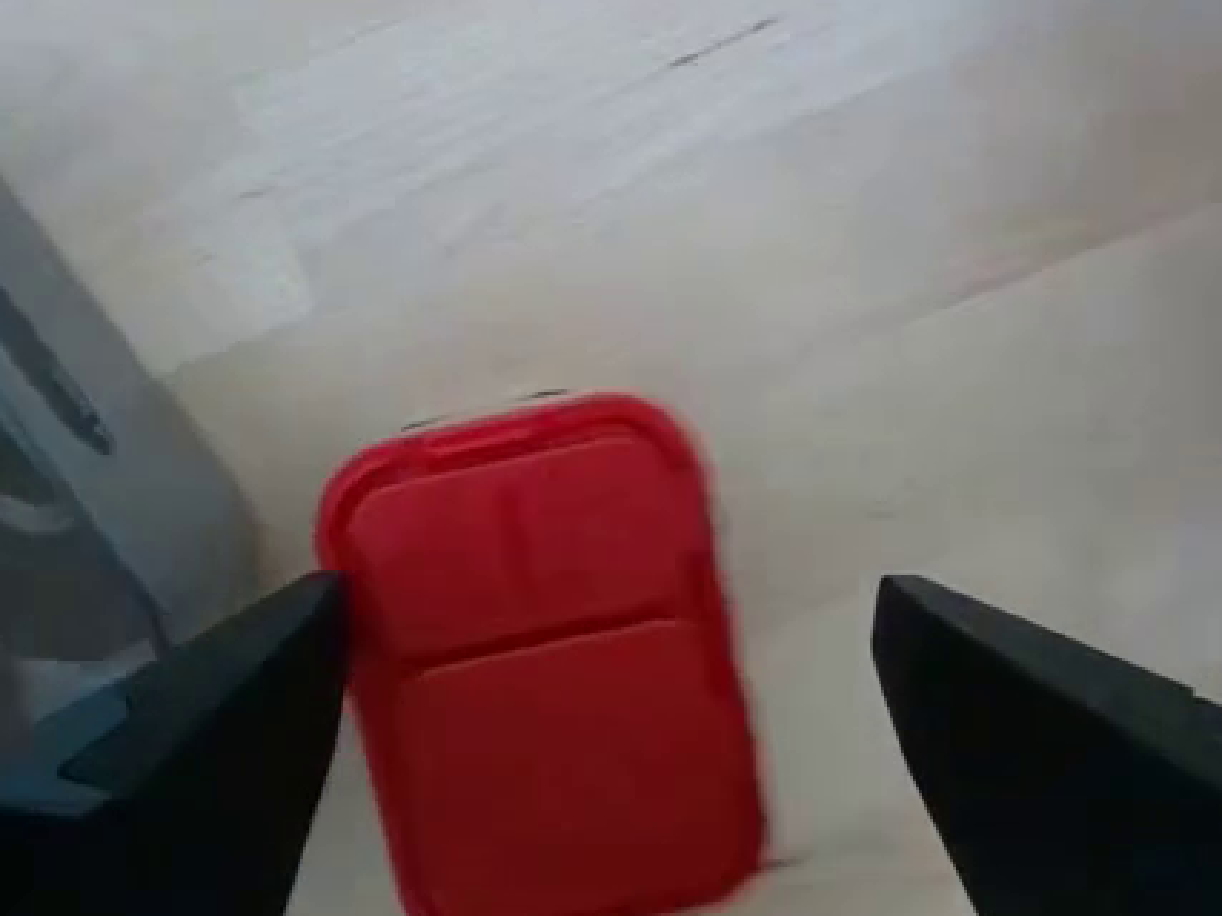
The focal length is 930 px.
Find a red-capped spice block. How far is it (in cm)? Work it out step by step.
Position in the image: (513, 533)
Opposite edges: (358, 713), (727, 632)
Size in pixels = √((727 - 358)² + (713 - 632)²) = 378 px
Actual size ≈ 4.5 cm
Distance = focal length · actual size / size in pixels = 930 · 4.5 / 378 = 11.1 cm
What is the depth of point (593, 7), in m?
0.187
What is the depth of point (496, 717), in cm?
10.9
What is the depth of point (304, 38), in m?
0.183
